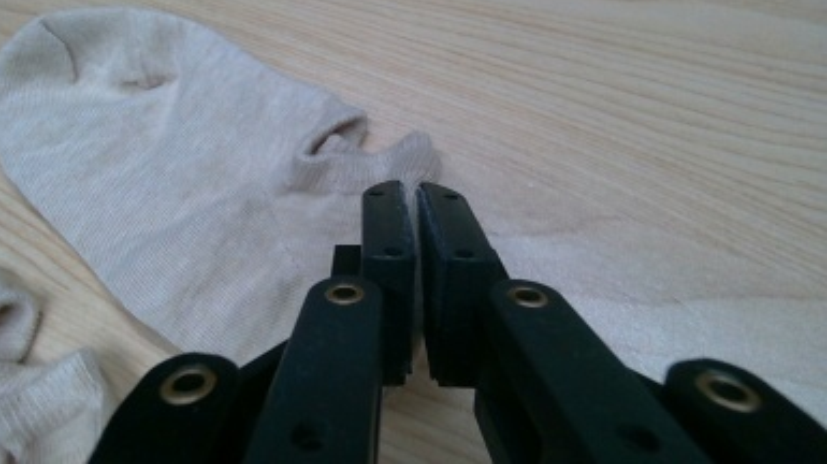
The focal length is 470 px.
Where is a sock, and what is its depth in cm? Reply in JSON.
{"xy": [183, 157], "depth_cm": 13.6}
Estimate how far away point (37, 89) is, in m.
0.15
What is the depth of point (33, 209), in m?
0.14
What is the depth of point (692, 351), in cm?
10.9
